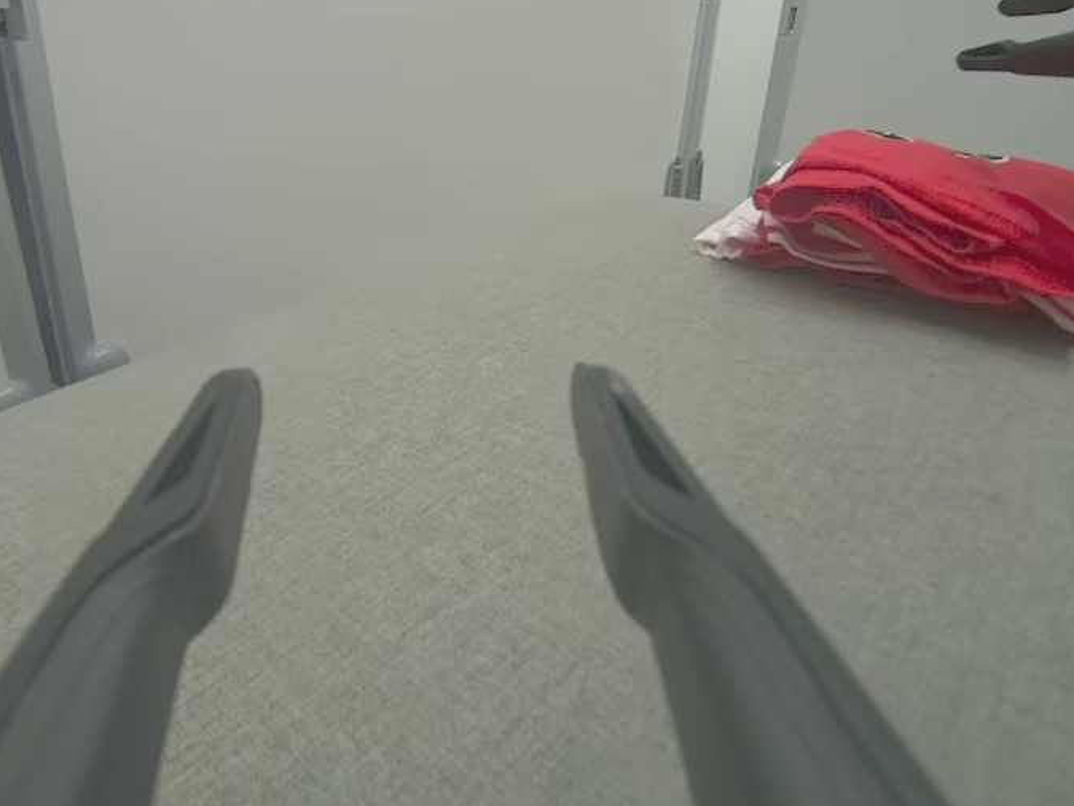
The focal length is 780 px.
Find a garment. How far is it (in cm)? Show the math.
Pixel: (939, 220)
Edge pixels: (948, 302), (982, 154)
Apparent span = sqrt((982 - 948)^2 + (302 - 154)^2) = 152 px
True span ≈ 6.5 cm
Distance from the camera = focal length * true span / apparent span = 780 * 6.5 / 152 = 33.4 cm
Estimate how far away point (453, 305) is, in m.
0.355
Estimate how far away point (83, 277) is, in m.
0.575
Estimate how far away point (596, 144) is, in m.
1.020
